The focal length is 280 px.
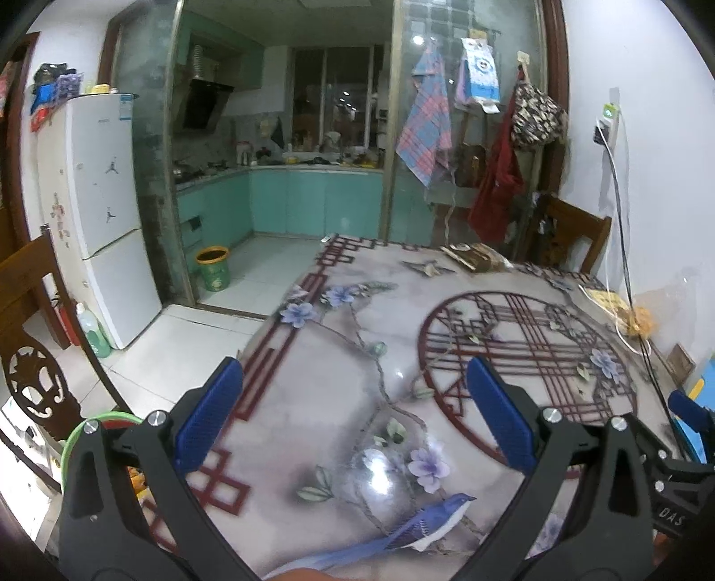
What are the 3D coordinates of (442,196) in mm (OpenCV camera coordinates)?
(380, -369, 1133)

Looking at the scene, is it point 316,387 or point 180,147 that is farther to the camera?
point 180,147

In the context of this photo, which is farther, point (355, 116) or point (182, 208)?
point (355, 116)

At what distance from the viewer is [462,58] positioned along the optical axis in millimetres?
784

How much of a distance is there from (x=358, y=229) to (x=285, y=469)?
2.583m

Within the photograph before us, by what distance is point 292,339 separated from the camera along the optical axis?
38.6 centimetres

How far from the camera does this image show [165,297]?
162.7cm

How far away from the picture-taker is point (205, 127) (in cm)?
213.9

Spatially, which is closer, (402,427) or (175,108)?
(402,427)

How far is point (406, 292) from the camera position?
20.61 inches

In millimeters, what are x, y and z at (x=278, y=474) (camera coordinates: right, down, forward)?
(-74, 185, 208)

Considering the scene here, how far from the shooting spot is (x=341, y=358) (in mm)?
360

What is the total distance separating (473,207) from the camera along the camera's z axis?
3.446 feet

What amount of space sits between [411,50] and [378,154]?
196.0 centimetres

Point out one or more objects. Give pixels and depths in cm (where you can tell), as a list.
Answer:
- patterned table (349, 358): 36.1 cm
- yellow-green bin (213, 268): 176.0 cm
- white fridge (103, 215)
- green-rimmed bin (113, 416)
- brown snack wrapper (476, 257): 62.7 cm

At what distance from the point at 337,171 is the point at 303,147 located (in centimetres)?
80.5

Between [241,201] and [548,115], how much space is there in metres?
2.595

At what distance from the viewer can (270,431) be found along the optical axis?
0.250m
